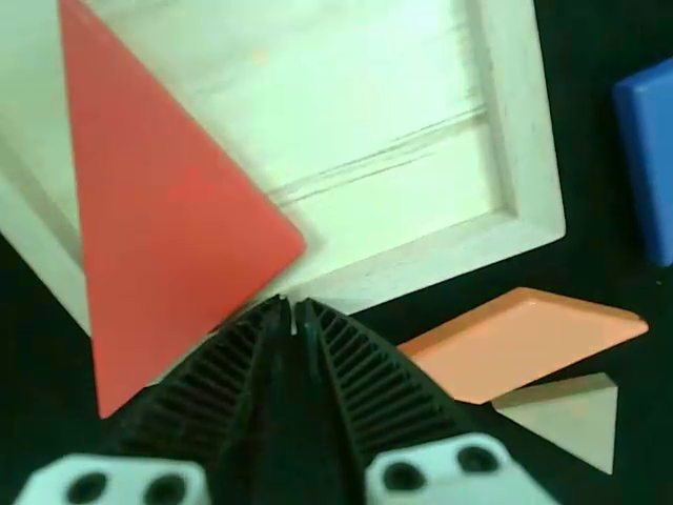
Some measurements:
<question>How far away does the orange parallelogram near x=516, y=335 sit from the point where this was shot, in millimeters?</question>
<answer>About 126 mm from the camera.</answer>
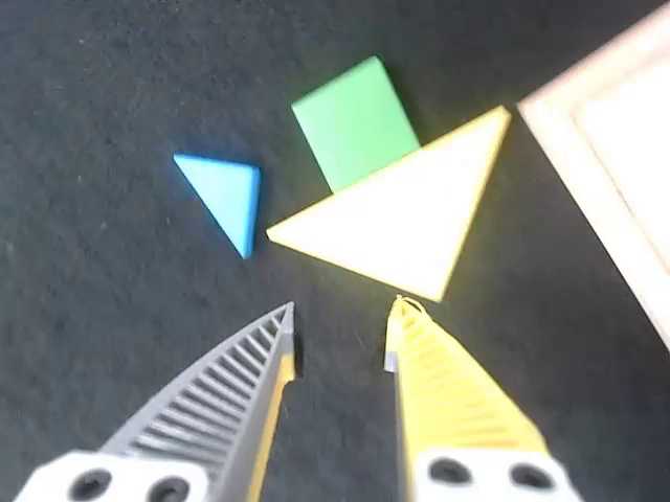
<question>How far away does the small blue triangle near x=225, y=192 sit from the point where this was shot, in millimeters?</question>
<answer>About 183 mm from the camera.</answer>
